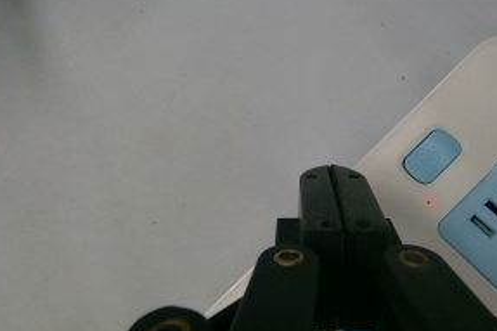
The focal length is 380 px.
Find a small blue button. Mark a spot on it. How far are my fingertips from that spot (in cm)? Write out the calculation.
Where the fingertips would meet: at (320, 189), depth ≈ 11.2 cm
Small blue button: at (432, 156), depth ≈ 12.0 cm
Ahead = object depth - fingertip depth = 12.0 - 11.2 = 0.8 cm
Right of the fingertips ≈ 3.6 cm
Down from the fingertips ≈ -1.0 cm
Total distance = √(ahead² + right² + down²) = √(0.8² + 3.6² + (-1.0)²) = 3.8 cm
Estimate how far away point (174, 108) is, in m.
0.183
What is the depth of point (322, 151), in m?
0.158
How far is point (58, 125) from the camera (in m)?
0.198
